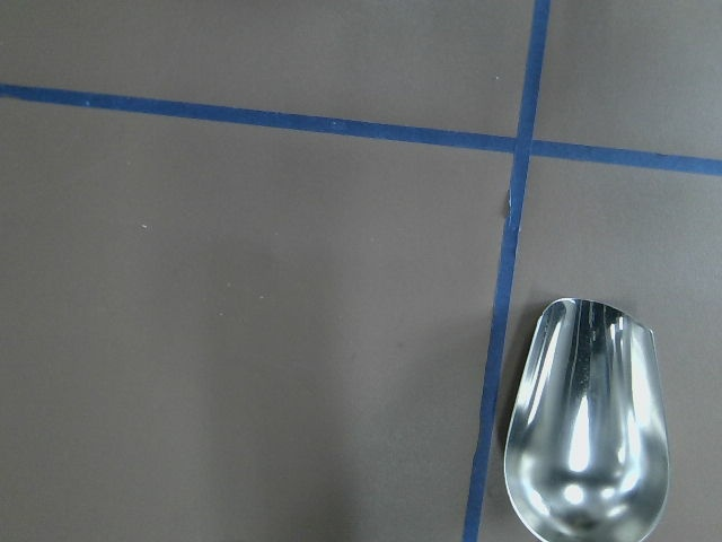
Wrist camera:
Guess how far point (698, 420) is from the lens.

33.8 centimetres from the camera.

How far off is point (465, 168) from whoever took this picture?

33.4 centimetres from the camera.

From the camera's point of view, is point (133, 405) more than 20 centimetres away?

yes

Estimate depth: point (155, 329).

Maybe 34.7 centimetres.

